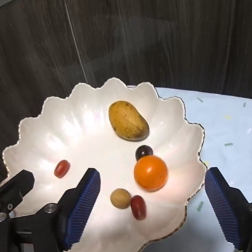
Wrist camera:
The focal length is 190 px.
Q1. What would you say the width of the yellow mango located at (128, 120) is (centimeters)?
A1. 4.9 cm wide.

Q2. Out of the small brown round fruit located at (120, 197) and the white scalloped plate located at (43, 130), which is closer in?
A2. The small brown round fruit is closer.

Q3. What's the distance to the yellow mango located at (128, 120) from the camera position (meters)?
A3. Estimated at 0.281 m.

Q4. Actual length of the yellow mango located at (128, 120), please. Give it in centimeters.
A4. Around 7.5 cm, longest side.

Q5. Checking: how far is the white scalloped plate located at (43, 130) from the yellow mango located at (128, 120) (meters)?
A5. My estimate is 0.149 m.

